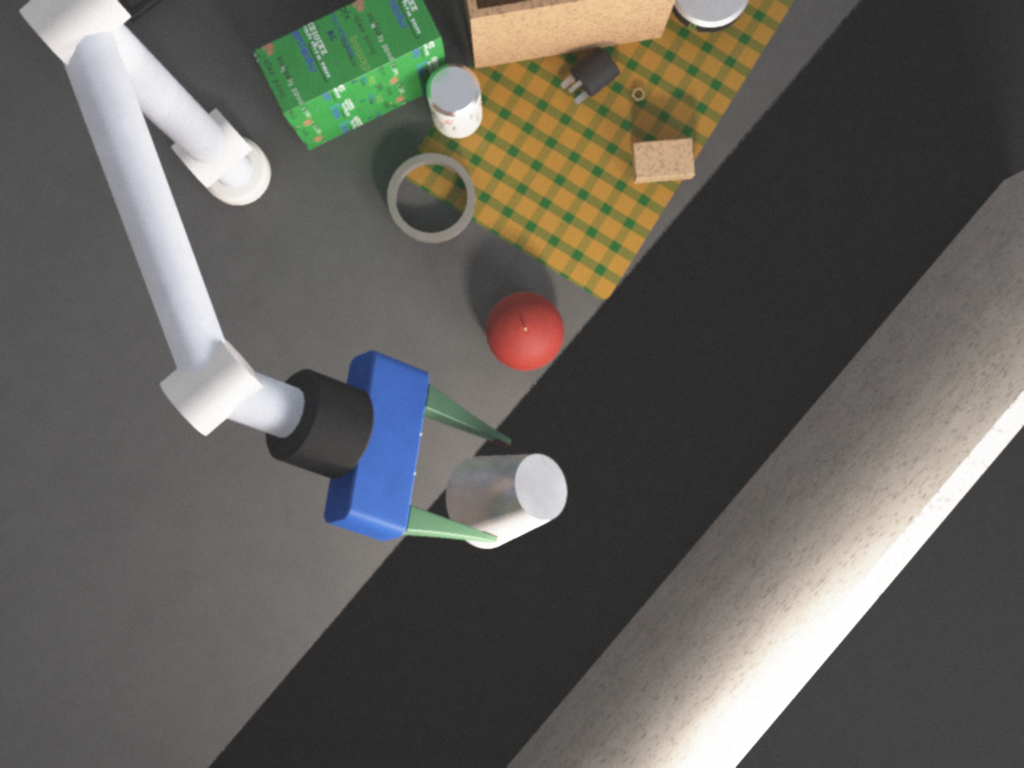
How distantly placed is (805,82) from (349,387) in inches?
61.34

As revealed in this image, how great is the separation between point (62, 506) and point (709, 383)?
46.74 inches

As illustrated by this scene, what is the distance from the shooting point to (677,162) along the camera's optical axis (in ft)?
5.88

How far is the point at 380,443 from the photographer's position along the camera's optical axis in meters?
1.37

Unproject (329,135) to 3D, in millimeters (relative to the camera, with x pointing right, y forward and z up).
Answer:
(-191, 1804, 260)

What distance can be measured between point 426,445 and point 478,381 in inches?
3.43

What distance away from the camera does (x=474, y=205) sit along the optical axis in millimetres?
1809

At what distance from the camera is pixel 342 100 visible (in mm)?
1678

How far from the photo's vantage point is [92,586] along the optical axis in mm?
1817

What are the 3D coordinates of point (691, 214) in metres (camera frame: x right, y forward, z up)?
(0.282, 2.708, 0.266)

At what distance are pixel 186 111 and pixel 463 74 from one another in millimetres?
321

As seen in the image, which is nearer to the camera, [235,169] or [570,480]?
[235,169]

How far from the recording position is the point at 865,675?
8.823ft

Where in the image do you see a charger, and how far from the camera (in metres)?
[592,74], 1.795 metres

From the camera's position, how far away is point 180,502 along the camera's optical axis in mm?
1819

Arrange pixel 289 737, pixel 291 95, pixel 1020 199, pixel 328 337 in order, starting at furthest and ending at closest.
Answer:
pixel 289 737 > pixel 1020 199 > pixel 328 337 > pixel 291 95

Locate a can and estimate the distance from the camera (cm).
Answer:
[454, 100], 169.5 cm

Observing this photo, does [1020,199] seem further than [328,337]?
Yes

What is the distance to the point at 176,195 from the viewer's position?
1.83 meters
